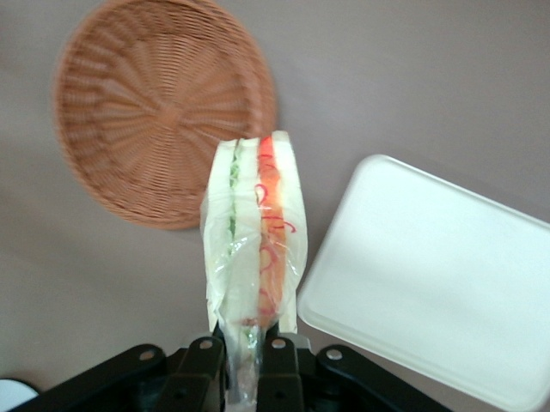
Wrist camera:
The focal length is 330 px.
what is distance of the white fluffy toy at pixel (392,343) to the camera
not in this picture
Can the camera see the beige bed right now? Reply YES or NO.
NO
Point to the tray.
(439,274)
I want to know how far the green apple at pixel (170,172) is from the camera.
no green apple visible
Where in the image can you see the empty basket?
(147,103)
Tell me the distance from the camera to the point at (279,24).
about 43.7 cm
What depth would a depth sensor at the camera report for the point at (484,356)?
about 48.1 cm
